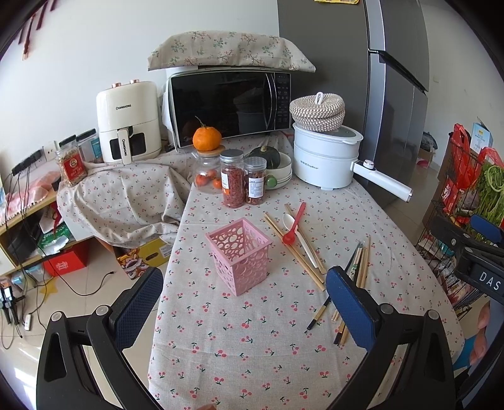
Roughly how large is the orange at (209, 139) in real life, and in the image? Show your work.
Real span ≈ 8.1 cm
Opposite edges: (192, 137), (221, 141)
Span in the image = √((221 - 192)² + (141 - 137)²) = 29 px
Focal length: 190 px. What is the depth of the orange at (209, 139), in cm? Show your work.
Distance = focal length · real span / span in the image = 190 · 8.1 / 29 = 53.1 cm
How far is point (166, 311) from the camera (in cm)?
28.8
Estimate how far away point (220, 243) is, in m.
0.326
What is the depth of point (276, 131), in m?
0.793
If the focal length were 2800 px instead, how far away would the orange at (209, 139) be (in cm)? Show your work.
Distance = focal length · real span / span in the image = 2800 · 8.1 / 29 = 782.1 cm
